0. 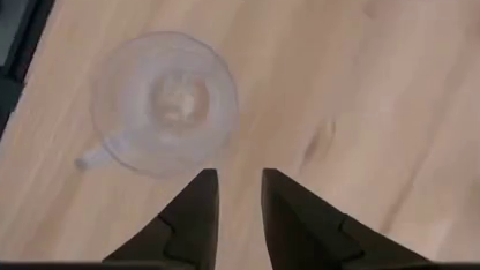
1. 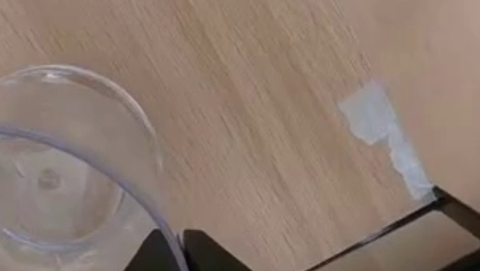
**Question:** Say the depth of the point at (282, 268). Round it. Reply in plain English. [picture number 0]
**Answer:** The picture puts the point at (282, 268) at a depth of 9 cm.

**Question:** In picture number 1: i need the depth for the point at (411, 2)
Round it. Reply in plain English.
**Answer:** Looking through the camera, the point at (411, 2) is about 22 cm away.

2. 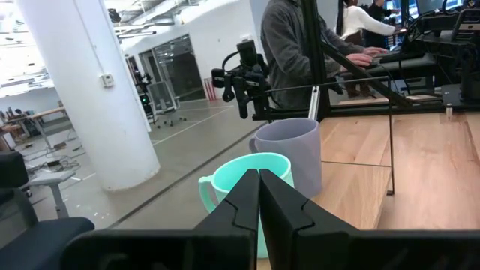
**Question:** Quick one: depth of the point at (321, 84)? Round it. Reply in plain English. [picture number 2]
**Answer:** Along the camera's viewing axis, the point at (321, 84) is 78 cm out.

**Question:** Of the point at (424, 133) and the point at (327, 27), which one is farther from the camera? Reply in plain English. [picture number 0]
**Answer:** Checking the point at (327, 27) against the point at (424, 133), the farther from the camera turns out to be the point at (424, 133).

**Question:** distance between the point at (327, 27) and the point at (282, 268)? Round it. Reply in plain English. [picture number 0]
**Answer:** The Euclidean distance from the point at (327, 27) to the point at (282, 268) measures 21 cm.

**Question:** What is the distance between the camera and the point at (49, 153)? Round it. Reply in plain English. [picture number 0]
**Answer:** The camera sees the point at (49, 153) at a depth of 28 cm.

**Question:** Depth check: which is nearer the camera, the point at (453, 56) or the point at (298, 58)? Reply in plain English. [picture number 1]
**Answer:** Of the point at (298, 58) and the point at (453, 56), the one nearer the lens is the point at (298, 58).

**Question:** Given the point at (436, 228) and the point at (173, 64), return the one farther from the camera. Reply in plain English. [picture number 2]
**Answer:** Given the point at (436, 228) and the point at (173, 64), the farther one from the lens is the point at (173, 64).

